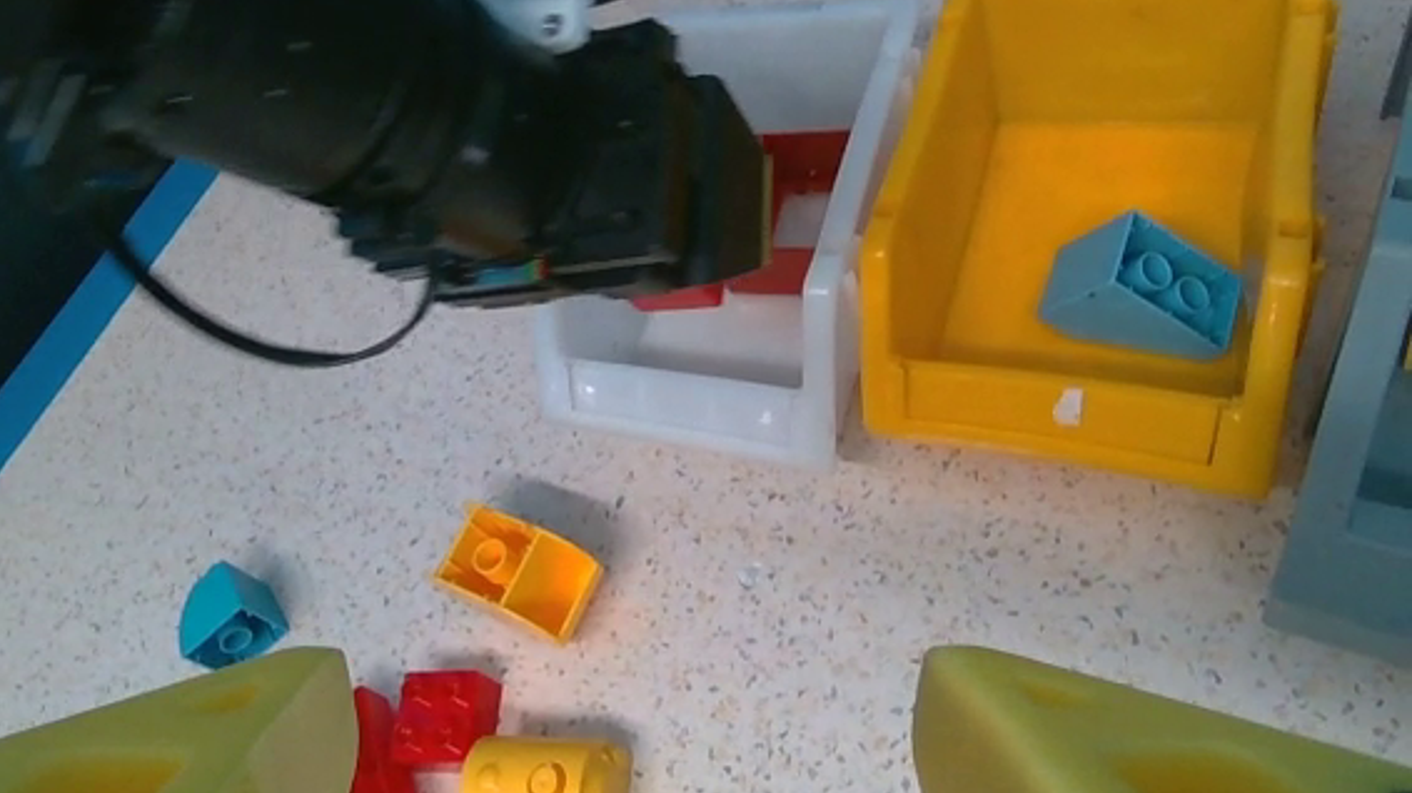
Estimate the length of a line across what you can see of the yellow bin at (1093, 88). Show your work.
Real size ≈ 12.1 cm
Opposite edges: (900, 152), (1320, 223)
Size in pixels = √((1320 - 900)² + (223 - 152)²) = 426 px
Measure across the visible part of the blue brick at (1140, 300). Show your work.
Real size ≈ 4.3 cm
Opposite edges: (1131, 347), (1156, 222)
Size in pixels = √((1156 - 1131)² + (347 - 222)²) = 127 px
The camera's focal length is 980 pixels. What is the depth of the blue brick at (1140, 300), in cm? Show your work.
Distance = focal length · real size / size in pixels = 980 · 4.3 / 127 = 33.2 cm
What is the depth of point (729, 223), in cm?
25.7
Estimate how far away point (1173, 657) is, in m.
0.285
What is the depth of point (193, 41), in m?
0.158
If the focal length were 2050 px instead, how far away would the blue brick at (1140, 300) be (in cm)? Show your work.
Distance = focal length · real size / size in pixels = 2050 · 4.3 / 127 = 69.4 cm
